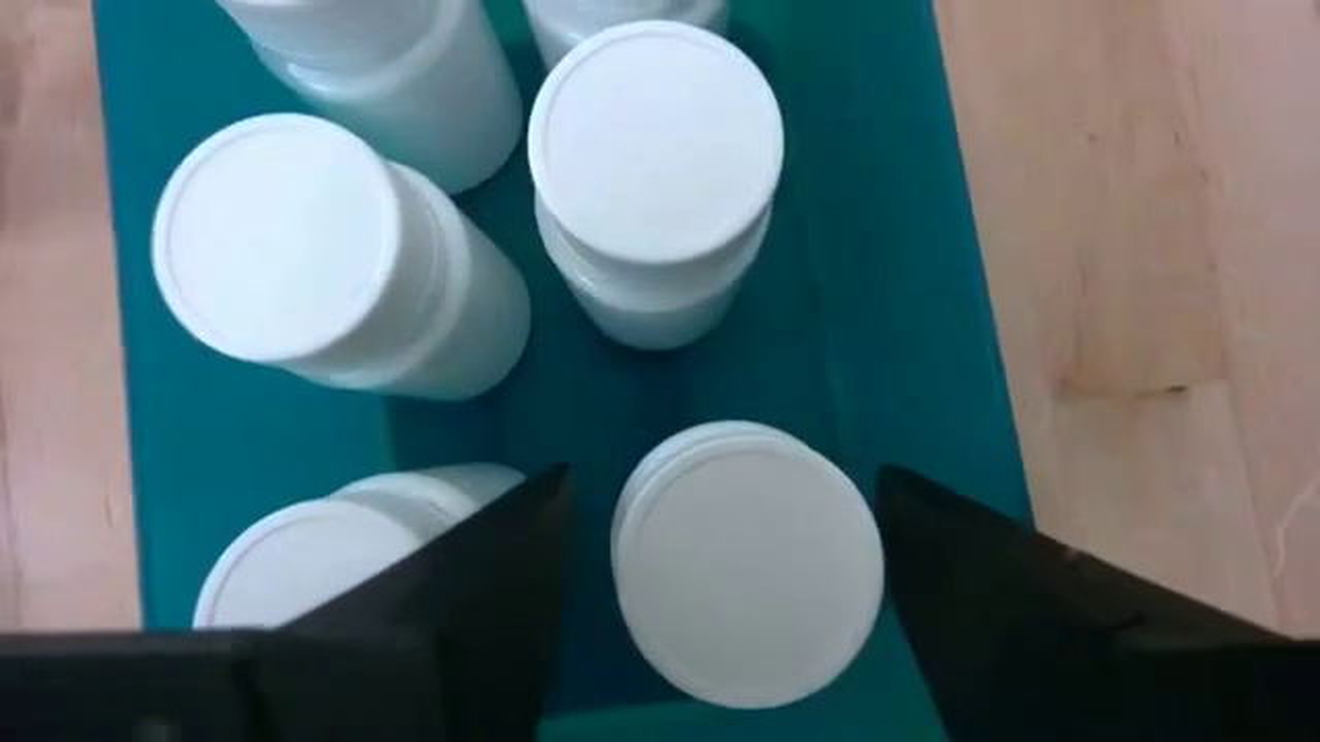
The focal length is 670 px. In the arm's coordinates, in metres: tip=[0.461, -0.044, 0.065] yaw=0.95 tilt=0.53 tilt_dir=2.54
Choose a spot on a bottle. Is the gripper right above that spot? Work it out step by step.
Bottle: at (397, 64)
Going straight down, the gripper lands at: (727, 493)
Error right in the image ≈ -0.055 m
Error up in the image ≈ 0.071 m
Image right, in the arm's axes = (cos(yaw), sin(yaw)) = (cos(0.95), sin(0.95)) = (0.582, 0.813)
Image up, in the arm's axes = (-sin(yaw), cos(yaw)) = (-0.813, 0.582)
Move = error right × image right + error up × image up = -0.055 × (0.582, 0.813) + 0.071 × (-0.813, 0.582) = (-0.090, -0.003) m
Target = tip + move = (0.461, -0.044) + (-0.090, -0.003) = (0.371, -0.047) m
Distance to move = √((-0.090)² + (-0.003)²) = 0.090 m
Lined up (within 0.02 m)? 0.090 ≥ 0.02, so no
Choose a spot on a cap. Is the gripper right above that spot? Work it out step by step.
Cap: at (656, 124)
Going straight down, the gripper lands at: (727, 493)
Error right in the image ≈ -0.010 m
Error up in the image ≈ 0.049 m
Image right, in the arm's axes = (cos(yaw), sin(yaw)) = (cos(0.95), sin(0.95)) = (0.582, 0.813)
Image up, in the arm's axes = (-sin(yaw), cos(yaw)) = (-0.813, 0.582)
Move = error right × image right + error up × image up = -0.010 × (0.582, 0.813) + 0.049 × (-0.813, 0.582) = (-0.046, 0.020) m
Target = tip + move = (0.461, -0.044) + (-0.046, 0.020) = (0.415, -0.024) m
Distance to move = √((-0.046)² + 0.020²) = 0.050 m
Lined up (within 0.02 m)? 0.050 ≥ 0.02, so no
